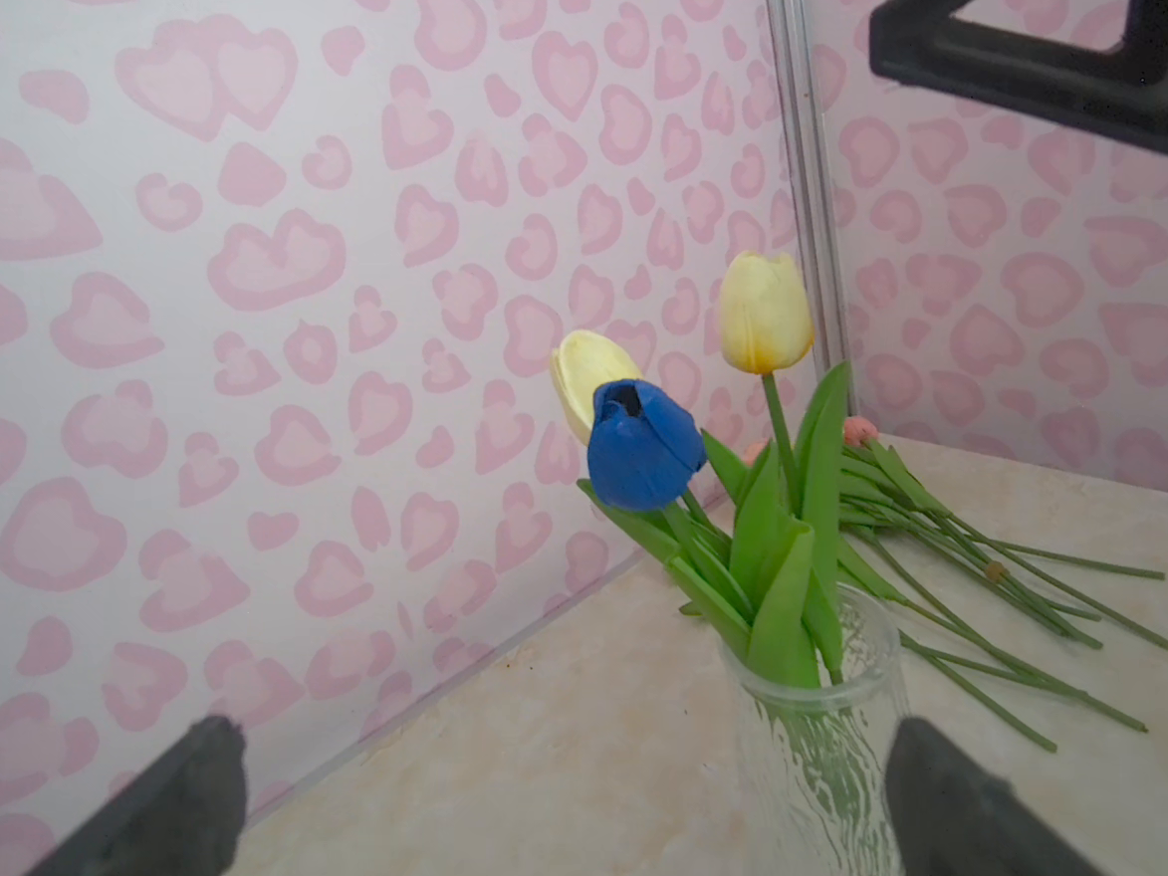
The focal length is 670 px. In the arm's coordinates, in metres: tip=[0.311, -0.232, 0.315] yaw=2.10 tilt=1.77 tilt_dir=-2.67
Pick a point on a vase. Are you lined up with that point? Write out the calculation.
Vase: pixel (811, 736)
Where the gripper would land if it went straight down: below the picture
Offset right in the picture ≈ 0.067 m
Offset up in the picture ≈ 0.123 m
Picture right, in the arm's axes = (cos(yaw), sin(yaw)) = (cos(2.10), sin(2.10)) = (-0.505, 0.863)
Picture up, in the arm's axes = (-sin(yaw), cos(yaw)) = (-0.863, -0.505)
Move = offset right × picture right + offset up × picture up = 0.067 × (-0.505, 0.863) + 0.123 × (-0.863, -0.505) = (-0.140, -0.004) m
New position = tip + move = (0.311, -0.232) + (-0.140, -0.004) = (0.171, -0.236) m
Distance to move = √((-0.140)² + (-0.004)²) = 0.140 m
Lined up (within 0.02 m)? 0.140 ≥ 0.02, so no
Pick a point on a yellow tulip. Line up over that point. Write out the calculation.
Yellow tulip: pixel (764, 296)
Where the gripper would land if it went straight down: below the picture
Offset right in the picture ≈ 0.087 m
Offset up in the picture ≈ 0.168 m
Picture right, in the arm's axes = (cos(yaw), sin(yaw)) = (cos(2.10), sin(2.10)) = (-0.505, 0.863)
Picture up, in the arm's axes = (-sin(yaw), cos(yaw)) = (-0.863, -0.505)
Move = offset right × picture right + offset up × picture up = 0.087 × (-0.505, 0.863) + 0.168 × (-0.863, -0.505) = (-0.189, -0.010) m
New position = tip + move = (0.311, -0.232) + (-0.189, -0.010) = (0.122, -0.242) m
Distance to move = √((-0.189)² + (-0.010)²) = 0.189 m
Already lined up (within 0.02 m)? 0.189 ≥ 0.02, so no
